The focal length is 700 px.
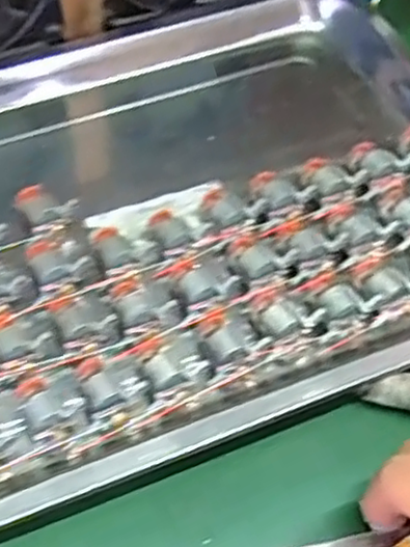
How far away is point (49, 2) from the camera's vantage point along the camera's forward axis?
16.74 inches

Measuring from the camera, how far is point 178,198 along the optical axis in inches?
14.99

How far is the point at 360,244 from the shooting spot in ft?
1.18

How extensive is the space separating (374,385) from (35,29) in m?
0.29

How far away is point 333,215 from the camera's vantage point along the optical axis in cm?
37.6

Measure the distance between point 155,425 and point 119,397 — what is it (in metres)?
0.03

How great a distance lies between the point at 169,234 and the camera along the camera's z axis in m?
0.35

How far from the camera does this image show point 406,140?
412 millimetres

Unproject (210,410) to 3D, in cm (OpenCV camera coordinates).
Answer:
(0.2, 6.3, 31.6)

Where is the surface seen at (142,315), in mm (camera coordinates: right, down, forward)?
(-29, 20, 320)

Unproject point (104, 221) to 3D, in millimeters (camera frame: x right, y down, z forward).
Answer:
(-54, -27, 372)

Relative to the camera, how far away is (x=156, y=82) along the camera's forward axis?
500 mm

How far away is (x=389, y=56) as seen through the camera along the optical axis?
1.484 ft

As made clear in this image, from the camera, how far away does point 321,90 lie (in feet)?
1.48
